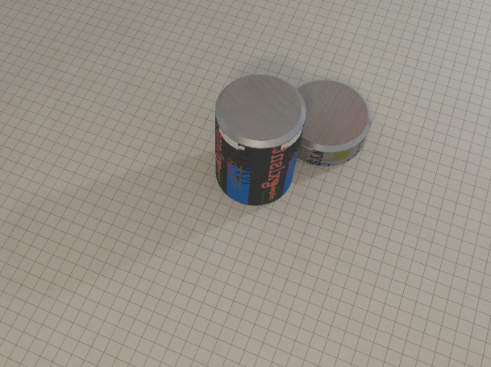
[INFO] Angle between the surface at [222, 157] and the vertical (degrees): 0°
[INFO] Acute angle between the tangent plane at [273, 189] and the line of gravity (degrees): 0°
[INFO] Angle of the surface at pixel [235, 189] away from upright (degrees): 0°
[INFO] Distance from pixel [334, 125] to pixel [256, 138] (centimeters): 13 cm
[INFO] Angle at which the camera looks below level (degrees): 61°
